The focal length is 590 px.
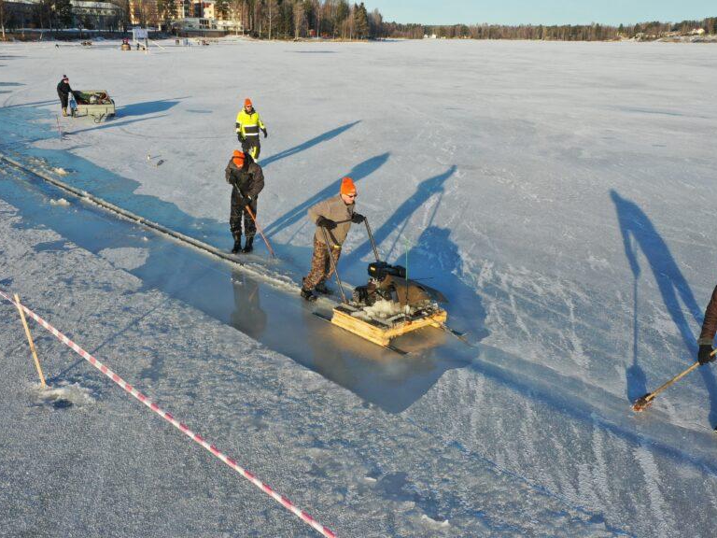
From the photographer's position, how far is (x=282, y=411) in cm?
464

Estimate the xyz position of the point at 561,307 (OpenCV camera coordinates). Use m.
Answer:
(2.31, 0.44, 6.71)

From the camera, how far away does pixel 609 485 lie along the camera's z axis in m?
4.00

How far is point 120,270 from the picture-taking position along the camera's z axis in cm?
740

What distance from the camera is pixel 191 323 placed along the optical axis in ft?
20.0

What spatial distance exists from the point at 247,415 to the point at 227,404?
23cm

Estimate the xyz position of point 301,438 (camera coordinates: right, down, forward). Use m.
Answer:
(-0.42, 1.25, 4.32)

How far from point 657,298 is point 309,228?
498 centimetres

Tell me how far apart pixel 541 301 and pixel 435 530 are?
3888 mm

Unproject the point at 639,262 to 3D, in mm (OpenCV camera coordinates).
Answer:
(3844, -83, 8054)

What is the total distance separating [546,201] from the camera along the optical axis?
1063cm

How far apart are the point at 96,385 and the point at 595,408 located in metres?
4.16

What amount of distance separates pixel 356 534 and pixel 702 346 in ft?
9.94

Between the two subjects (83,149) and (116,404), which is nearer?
(116,404)

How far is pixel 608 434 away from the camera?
4550mm

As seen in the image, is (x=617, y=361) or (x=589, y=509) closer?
(x=589, y=509)

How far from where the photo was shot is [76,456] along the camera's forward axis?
4012 mm

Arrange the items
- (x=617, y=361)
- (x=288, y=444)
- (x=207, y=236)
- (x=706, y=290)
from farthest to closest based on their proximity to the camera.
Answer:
(x=207, y=236)
(x=706, y=290)
(x=617, y=361)
(x=288, y=444)

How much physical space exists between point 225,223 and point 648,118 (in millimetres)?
15830

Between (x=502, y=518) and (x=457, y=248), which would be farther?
(x=457, y=248)

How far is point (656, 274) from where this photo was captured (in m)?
7.70

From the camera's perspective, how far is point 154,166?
12.9 metres

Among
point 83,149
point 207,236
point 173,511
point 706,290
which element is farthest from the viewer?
point 83,149
